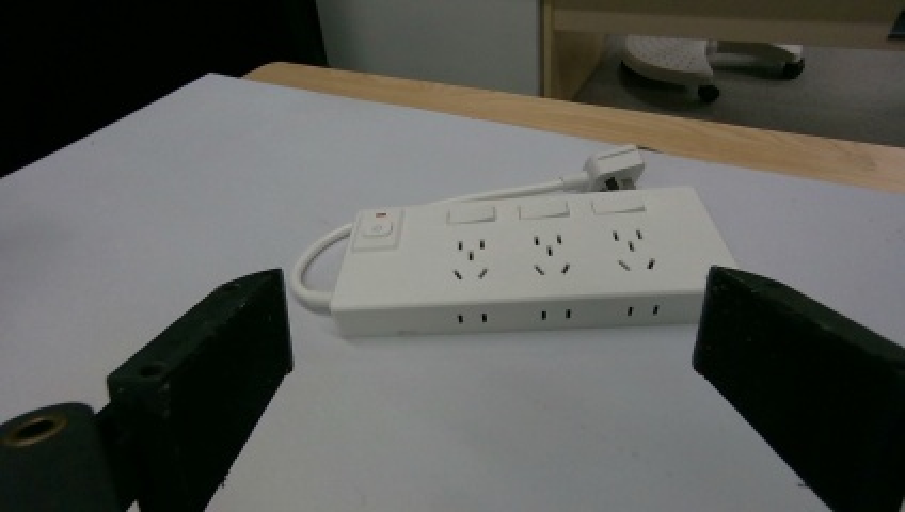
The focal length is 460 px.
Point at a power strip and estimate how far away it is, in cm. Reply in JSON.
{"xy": [583, 261], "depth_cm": 24.8}
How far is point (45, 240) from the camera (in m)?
0.371
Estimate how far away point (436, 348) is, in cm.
24.8
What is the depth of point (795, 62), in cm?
165.2
